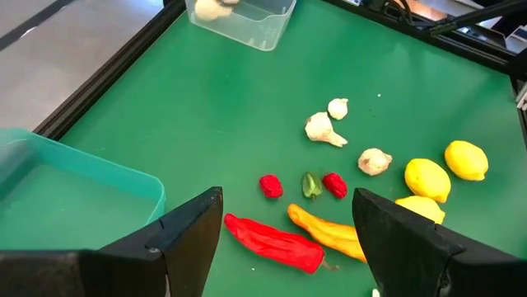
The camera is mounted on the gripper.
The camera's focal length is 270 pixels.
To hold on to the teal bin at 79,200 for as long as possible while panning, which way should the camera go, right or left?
Left

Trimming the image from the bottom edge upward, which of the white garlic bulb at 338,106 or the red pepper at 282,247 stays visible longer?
The white garlic bulb

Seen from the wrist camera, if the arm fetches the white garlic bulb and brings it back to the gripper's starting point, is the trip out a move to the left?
No

